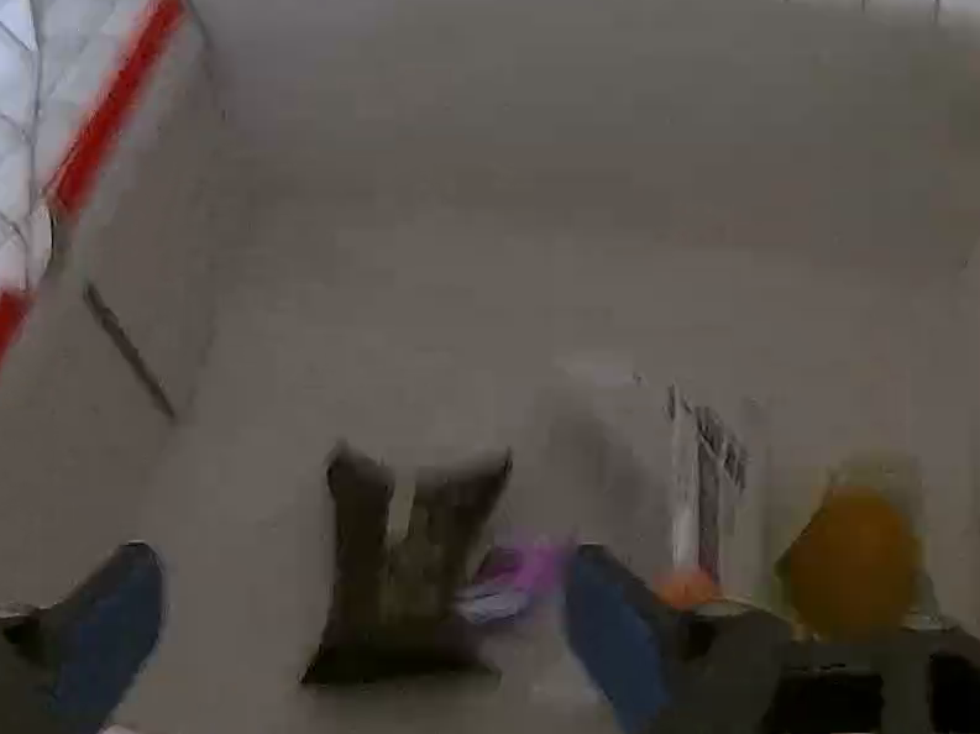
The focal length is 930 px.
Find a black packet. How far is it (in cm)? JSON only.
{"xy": [408, 562], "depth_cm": 24.4}
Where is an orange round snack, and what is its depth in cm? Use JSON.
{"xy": [853, 550], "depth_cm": 22.4}
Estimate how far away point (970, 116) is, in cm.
23.0
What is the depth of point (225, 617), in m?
0.274
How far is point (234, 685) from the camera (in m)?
0.262
